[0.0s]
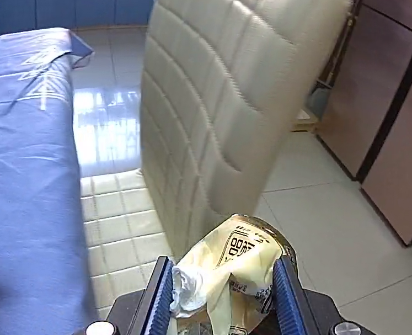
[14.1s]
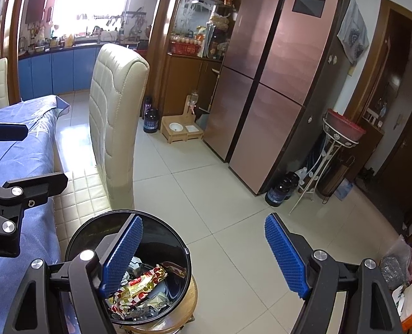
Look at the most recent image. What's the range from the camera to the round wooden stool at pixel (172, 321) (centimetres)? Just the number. 38.0
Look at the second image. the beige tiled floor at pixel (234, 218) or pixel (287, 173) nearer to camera beige tiled floor at pixel (234, 218)
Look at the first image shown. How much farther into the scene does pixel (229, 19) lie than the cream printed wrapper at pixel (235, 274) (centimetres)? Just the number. 21.8
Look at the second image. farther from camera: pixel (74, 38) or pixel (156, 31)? pixel (74, 38)
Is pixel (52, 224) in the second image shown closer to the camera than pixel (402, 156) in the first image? yes
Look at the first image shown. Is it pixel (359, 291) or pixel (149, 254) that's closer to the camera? pixel (149, 254)
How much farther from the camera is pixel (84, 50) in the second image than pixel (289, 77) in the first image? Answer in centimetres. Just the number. 181.5
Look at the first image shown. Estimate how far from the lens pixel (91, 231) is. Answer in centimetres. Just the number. 62.2
